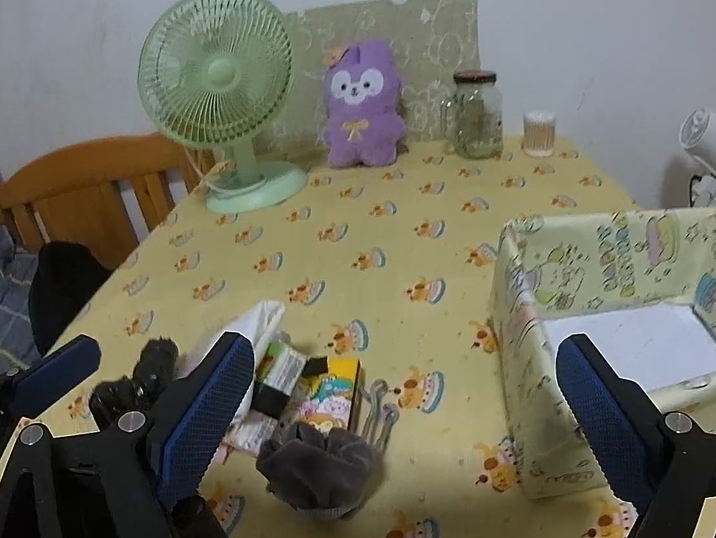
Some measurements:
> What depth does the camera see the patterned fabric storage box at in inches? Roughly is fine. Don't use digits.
ten inches
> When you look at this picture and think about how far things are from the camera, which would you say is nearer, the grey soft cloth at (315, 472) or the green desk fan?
the grey soft cloth
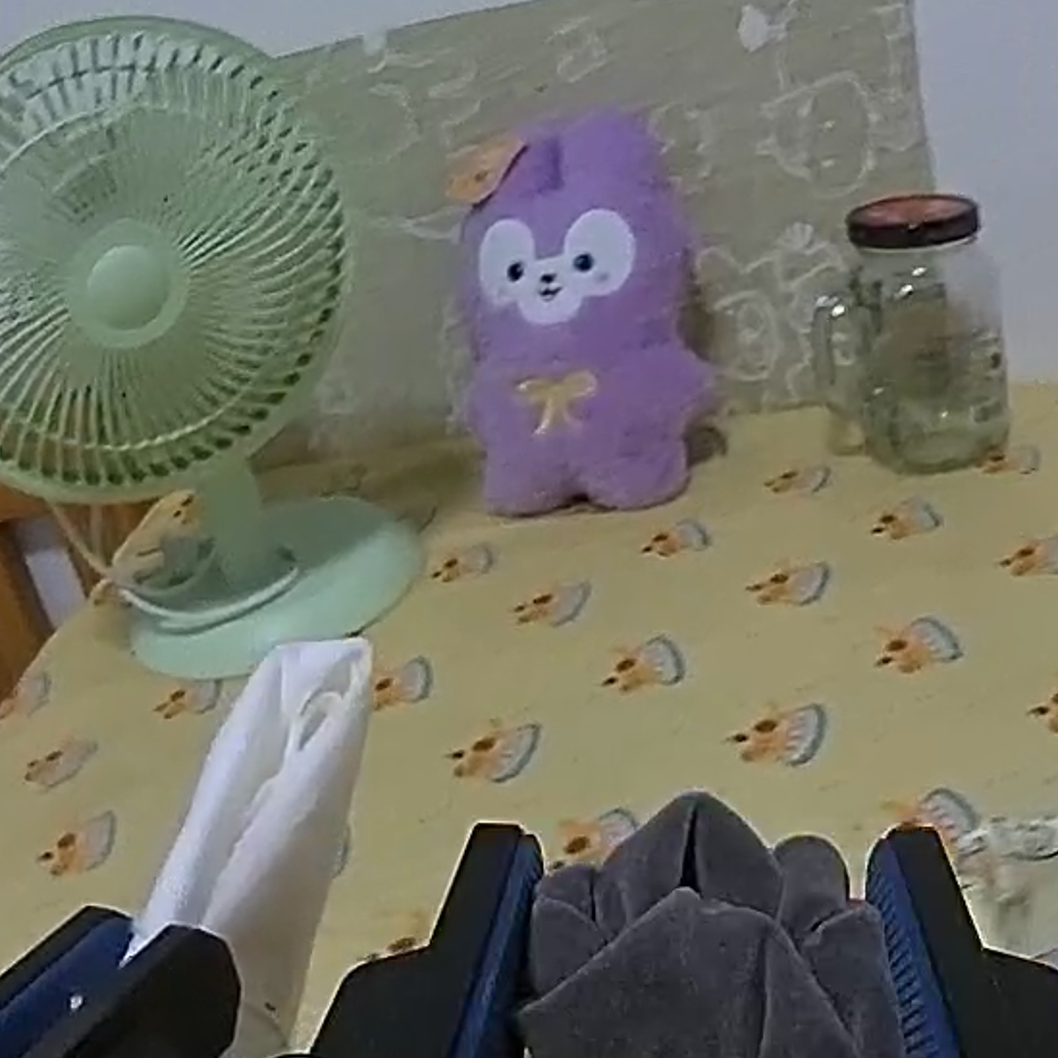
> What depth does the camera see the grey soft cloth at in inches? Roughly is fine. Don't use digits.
four inches
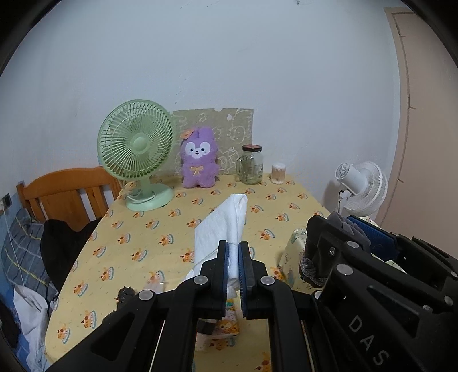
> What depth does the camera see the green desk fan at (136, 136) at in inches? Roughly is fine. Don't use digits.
fourteen inches
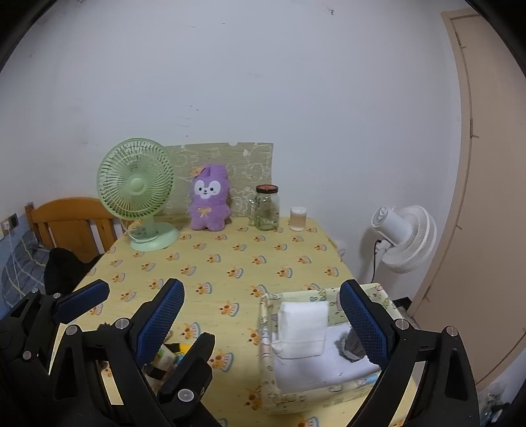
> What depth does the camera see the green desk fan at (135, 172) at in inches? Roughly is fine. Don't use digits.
sixteen inches
